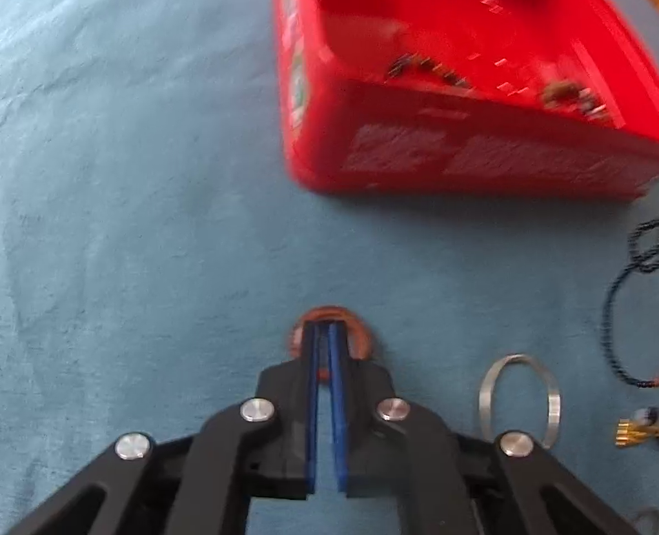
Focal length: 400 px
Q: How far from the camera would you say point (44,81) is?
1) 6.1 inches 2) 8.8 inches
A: 1
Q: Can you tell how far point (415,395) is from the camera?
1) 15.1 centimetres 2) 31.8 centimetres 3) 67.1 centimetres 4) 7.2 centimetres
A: 1
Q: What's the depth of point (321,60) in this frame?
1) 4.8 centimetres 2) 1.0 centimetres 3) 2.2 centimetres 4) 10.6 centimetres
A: 4
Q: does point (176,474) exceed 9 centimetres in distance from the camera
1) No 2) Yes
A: 1
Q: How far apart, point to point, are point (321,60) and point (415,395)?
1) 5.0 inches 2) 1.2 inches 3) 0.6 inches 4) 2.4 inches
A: 1
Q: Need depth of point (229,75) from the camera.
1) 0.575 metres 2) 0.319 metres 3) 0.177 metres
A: 3
